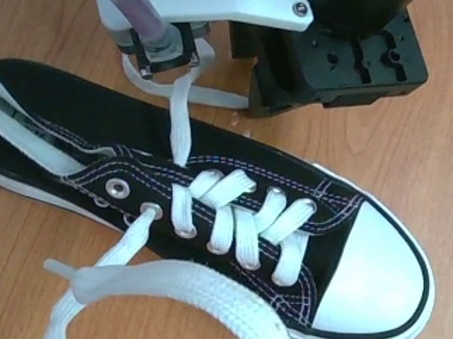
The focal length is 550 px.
Of the shoe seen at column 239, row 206 or the white toe cap seen at column 376, row 290, which one would someone be wrong to call the one on the right in this photo?
the shoe
Knock the white toe cap seen at column 376, row 290 into the shoe: which way does the shoe go on camera, left or right?
left
In a y-up frame laid over the photo, is the y component of the offset vector from the shoe toward the white toe cap seen at column 376, row 290 negative or positive?
negative
